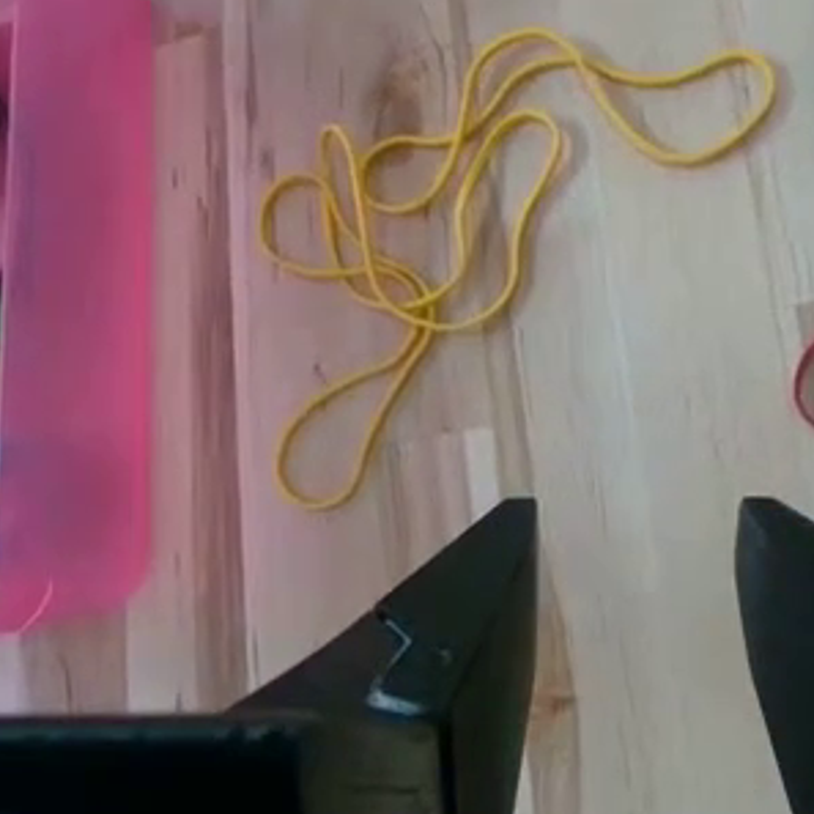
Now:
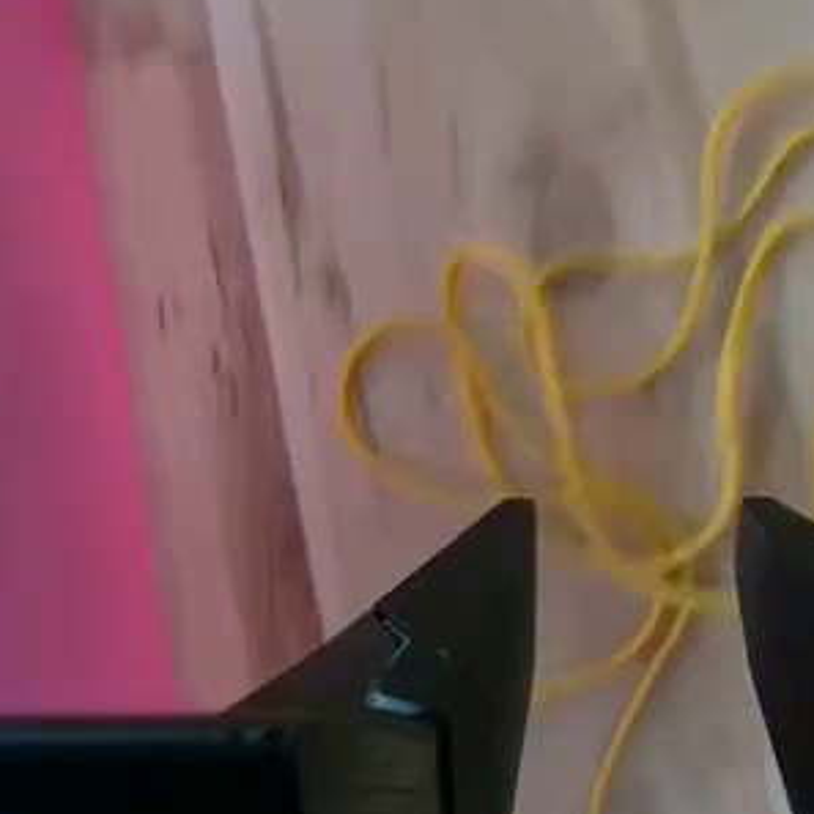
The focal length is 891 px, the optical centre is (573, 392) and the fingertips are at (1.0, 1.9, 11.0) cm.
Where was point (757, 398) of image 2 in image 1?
[484, 218]
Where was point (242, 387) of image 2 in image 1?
[210, 216]
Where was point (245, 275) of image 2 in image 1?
[221, 155]
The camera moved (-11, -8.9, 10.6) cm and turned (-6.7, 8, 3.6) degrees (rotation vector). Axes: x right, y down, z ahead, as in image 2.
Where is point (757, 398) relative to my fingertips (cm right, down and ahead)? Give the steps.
In image 1: (484, 218)
Lens distortion: small
Without the rotation = (484, 218) rotated by (6.7, -8, -3.6) degrees = (336, 111)
Parallax in x = 336 - 757 = -421 px
Pixels from centre = 336 - 573 = -237 px
Depth = (focal length · move right - pixels from centre · move ahead) / parallax = (891 · (-11) - (-237) · 10.6) / (-421) = (-9801 - (-2512.2)) / (-421) = -7288.8 / (-421) = 17.3 cm
Right of the camera = (x - centre x) · depth / focal length = (757 - 573) · 17.3 / 891 = 3.6 cm
Down from the camera = (y - centre y) · depth / focal length = (398 - 392) · 17.3 / 891 = 0.1 cm
Offset = (right, down, depth) - fingertips = (3.6, 0.1, 17.3) - (1.0, 1.9, 11.0) = (2.6, -1.8, 6.3) cm
Between the fingers? no
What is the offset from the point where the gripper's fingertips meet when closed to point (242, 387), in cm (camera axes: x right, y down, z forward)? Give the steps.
In image 1: (210, 216)
Lens distortion: small
Without the rotation = (210, 216) rotated by (6.7, -8, -3.6) degrees = (26, 117)
Parallax in y = 117 - 387 = -270 px
Pixels from centre = 117 - 392 = -275 px
Depth = (focal length · move down - pixels from centre · move ahead) / parallax = (891 · (-8.9) - (-275) · 10.6) / (-270) = (-7929.9 - (-2915)) / (-270) = -5014.9 / (-270) = 18.6 cm
Right of the camera = (x - centre x) · depth / focal length = (242 - 573) · 18.6 / 891 = -6.9 cm
Down from the camera = (y - centre y) · depth / focal length = (387 - 392) · 18.6 / 891 = -0.1 cm
Offset = (right, down, depth) - fingertips = (-6.9, -0.1, 18.6) - (1.0, 1.9, 11.0) = (-7.9, -2.0, 7.6) cm
Between the fingers? no
